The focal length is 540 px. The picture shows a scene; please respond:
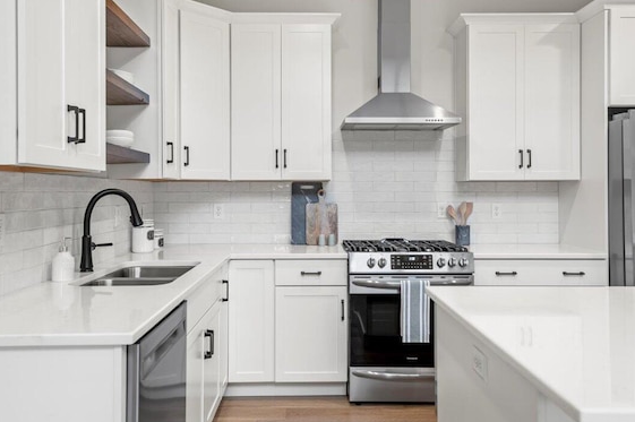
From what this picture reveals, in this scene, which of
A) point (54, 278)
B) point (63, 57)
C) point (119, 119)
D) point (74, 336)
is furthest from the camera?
point (119, 119)

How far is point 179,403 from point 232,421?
1.16 m

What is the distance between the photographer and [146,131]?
9.89 feet

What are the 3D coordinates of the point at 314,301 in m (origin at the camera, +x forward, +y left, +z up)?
(3.35, 0.02, -0.56)

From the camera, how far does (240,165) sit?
362cm

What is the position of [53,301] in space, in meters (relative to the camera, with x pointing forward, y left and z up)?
(1.86, 0.92, -0.32)

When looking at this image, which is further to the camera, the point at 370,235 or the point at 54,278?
the point at 370,235

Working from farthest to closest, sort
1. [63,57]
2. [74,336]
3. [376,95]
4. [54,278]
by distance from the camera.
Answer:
1. [376,95]
2. [54,278]
3. [63,57]
4. [74,336]

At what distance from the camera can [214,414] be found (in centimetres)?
292

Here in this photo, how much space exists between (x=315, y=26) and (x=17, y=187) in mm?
2223

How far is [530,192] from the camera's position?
13.2 feet

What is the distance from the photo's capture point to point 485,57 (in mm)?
3659

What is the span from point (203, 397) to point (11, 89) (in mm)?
1646

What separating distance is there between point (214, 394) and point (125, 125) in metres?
1.57

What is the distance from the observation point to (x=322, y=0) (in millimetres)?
3956

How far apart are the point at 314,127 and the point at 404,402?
6.09 feet

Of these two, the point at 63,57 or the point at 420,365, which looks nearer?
the point at 63,57

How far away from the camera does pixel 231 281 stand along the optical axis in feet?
11.0

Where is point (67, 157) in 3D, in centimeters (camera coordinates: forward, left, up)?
(175, 81, 17)

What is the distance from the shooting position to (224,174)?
3.59 meters

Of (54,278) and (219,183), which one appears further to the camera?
(219,183)

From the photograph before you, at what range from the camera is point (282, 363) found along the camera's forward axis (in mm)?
3358

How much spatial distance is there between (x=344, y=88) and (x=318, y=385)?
2.10 meters
